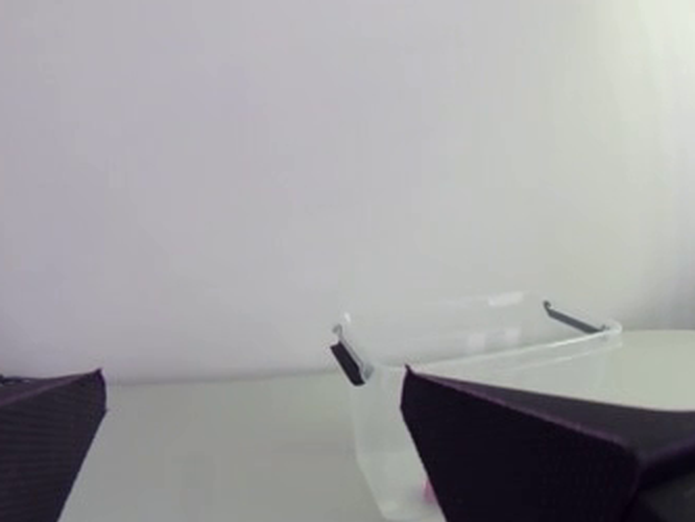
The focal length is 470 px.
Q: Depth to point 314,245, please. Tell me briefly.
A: Relative to the camera, point 314,245 sits at a depth of 0.786m.
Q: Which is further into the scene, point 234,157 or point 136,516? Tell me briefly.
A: Between point 234,157 and point 136,516, the more distant from the lens is point 234,157.
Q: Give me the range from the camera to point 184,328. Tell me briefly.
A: Relative to the camera, point 184,328 sits at a depth of 0.760m.
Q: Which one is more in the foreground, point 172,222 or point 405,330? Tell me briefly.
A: Comparing point 172,222 with point 405,330, the nearer to the camera is point 405,330.
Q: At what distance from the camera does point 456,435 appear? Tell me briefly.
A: The z-distance from the camera to point 456,435 is 0.084m.
